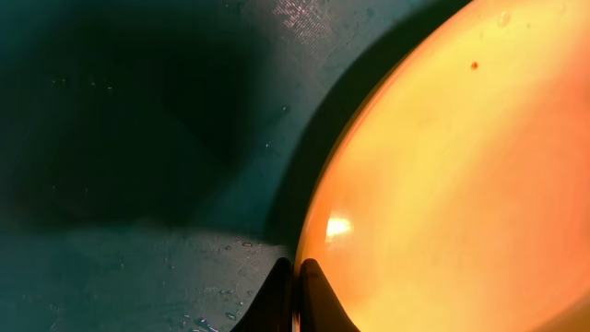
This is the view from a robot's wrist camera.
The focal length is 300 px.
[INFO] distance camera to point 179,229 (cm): 9.7
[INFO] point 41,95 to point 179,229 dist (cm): 5.2
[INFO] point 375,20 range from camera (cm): 8.5
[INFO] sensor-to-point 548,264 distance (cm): 12.8
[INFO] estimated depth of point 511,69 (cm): 9.3
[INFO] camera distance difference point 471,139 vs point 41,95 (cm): 2.2
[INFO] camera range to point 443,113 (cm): 9.3
